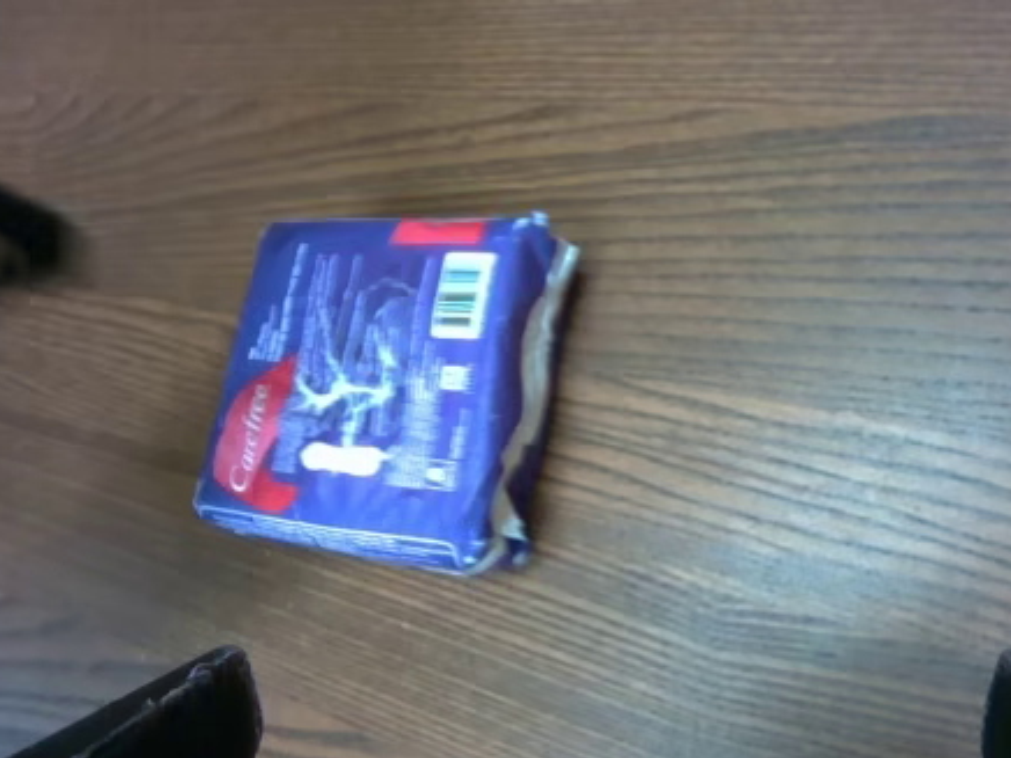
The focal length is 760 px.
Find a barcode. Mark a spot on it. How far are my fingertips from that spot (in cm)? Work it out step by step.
Where the fingertips would meet: at (615, 689), depth: about 9.5 cm
Barcode: at (467, 270), depth: about 26.8 cm
Ahead = object depth - fingertip depth = 26.8 - 9.5 = 17.3 cm
Right of the fingertips: about -5.3 cm
Down from the fingertips: about -8.6 cm
Distance = sqrt(ahead^2 + right^2 + down^2) = sqrt(17.3^2 + (-5.3)^2 + (-8.6)^2) = 20.0 cm
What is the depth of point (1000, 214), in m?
0.271
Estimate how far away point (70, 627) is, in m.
0.368
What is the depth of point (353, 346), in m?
0.276
